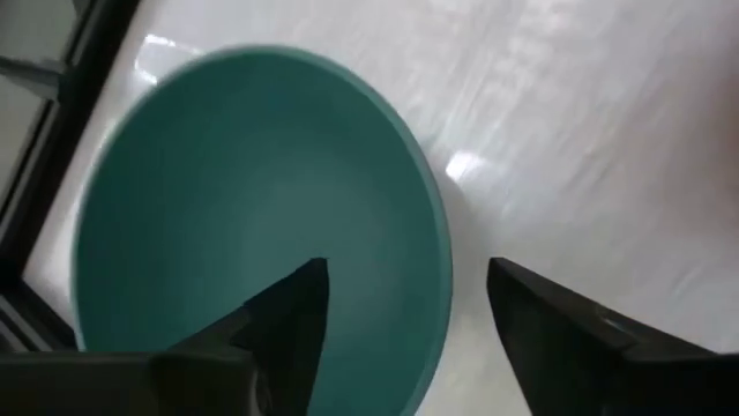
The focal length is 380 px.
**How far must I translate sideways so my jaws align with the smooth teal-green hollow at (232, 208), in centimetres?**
Left 8.5 centimetres

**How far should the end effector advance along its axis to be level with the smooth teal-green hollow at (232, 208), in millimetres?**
Approx. 90 millimetres

